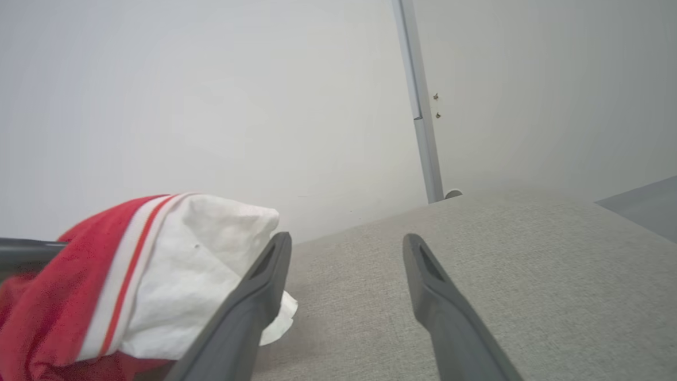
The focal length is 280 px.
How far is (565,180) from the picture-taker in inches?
25.88

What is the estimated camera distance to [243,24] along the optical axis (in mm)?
465

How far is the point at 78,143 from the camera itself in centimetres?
49.7

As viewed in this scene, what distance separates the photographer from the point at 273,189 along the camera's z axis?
1.861 feet

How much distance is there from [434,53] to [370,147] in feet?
0.70

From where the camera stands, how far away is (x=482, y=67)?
550 millimetres

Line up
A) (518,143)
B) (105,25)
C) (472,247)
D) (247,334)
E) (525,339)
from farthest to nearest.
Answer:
1. (518,143)
2. (105,25)
3. (472,247)
4. (525,339)
5. (247,334)

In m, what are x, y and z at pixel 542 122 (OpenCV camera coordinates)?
(0.443, -0.148, 0.603)

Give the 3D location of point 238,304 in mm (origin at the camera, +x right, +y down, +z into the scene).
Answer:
(-26, 30, 75)

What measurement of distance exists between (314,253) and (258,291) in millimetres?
313

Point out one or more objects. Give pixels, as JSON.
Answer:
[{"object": "shirt", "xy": [45, 307]}]

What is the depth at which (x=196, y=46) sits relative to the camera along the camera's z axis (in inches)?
18.42

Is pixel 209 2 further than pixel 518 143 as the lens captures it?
No

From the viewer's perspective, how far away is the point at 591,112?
60.8cm

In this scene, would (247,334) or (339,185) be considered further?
(339,185)

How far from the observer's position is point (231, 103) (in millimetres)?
504

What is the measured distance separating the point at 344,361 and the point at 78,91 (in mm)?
591

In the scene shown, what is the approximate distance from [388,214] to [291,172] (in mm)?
221
